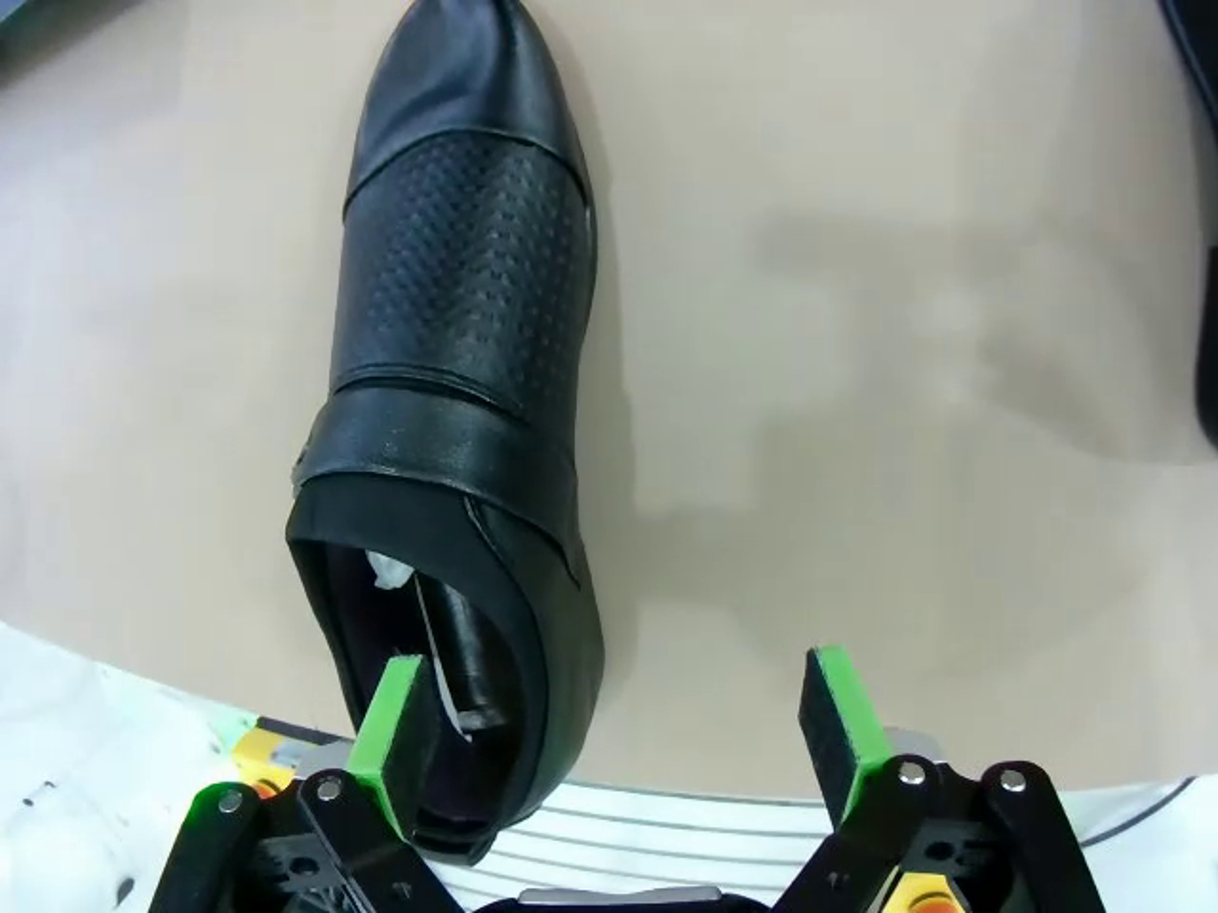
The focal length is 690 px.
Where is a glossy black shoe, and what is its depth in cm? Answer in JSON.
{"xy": [432, 476], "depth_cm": 15.7}
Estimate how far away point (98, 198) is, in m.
0.262
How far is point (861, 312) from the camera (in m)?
0.207
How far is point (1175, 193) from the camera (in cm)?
16.6
